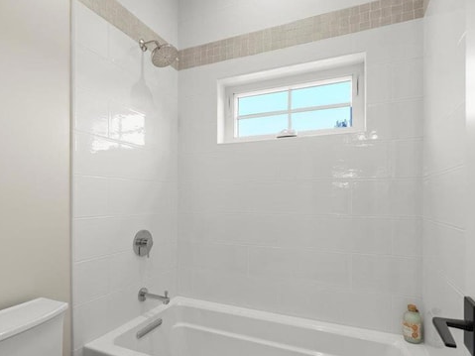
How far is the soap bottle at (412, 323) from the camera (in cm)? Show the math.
Edge pixels: (413, 304), (412, 343)
Physical size ≈ 19.3 cm
Size in pixels = √((413 − 412)² + (343 − 304)²) = 39 px
Focal length ≈ 290 px
Depth = focal length × physical size / size in pixels = 290 × 19.3 / 39 = 143.5 cm
